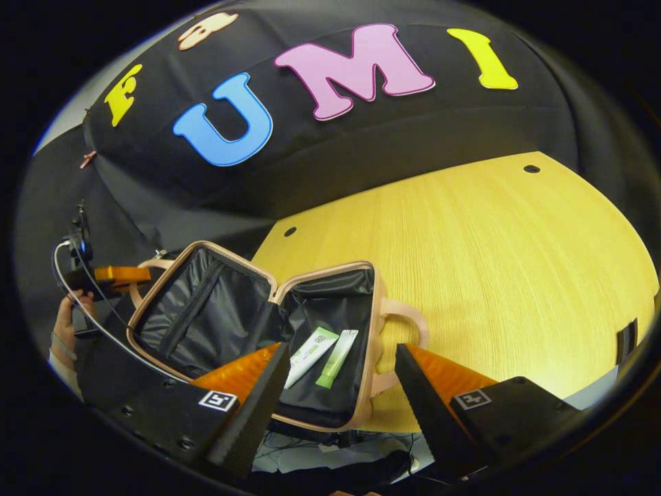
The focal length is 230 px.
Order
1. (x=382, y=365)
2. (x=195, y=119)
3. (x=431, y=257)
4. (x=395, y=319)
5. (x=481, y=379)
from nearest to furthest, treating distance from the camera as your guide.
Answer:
(x=481, y=379) → (x=382, y=365) → (x=395, y=319) → (x=431, y=257) → (x=195, y=119)

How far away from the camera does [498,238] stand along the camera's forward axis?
0.356m

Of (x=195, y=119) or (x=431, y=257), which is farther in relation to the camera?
(x=195, y=119)

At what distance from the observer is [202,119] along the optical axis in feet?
1.573

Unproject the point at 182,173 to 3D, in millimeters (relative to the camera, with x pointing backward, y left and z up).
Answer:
(-641, 556, 318)

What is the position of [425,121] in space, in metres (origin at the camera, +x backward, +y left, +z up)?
(-0.486, -0.267, 0.412)

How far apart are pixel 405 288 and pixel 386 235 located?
0.636 ft

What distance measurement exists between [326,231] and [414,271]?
354mm

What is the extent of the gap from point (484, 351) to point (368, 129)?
647 mm

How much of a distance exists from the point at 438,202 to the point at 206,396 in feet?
2.059

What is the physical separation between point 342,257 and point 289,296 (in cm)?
17.6

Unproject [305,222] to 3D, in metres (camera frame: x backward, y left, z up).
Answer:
(-0.812, 0.094, 0.109)

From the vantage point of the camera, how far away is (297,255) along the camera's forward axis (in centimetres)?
67.7

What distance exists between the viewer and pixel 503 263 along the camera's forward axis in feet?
1.024

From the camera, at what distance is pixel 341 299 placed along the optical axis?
0.456 metres

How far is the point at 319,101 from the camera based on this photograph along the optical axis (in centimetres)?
47.2

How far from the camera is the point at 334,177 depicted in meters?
0.704

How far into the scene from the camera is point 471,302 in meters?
0.301

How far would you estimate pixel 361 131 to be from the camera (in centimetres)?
54.8

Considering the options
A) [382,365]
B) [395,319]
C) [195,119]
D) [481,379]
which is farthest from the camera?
[195,119]

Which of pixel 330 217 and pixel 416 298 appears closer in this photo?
pixel 416 298

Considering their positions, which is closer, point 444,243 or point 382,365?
point 382,365

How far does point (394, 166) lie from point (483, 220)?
1.173ft
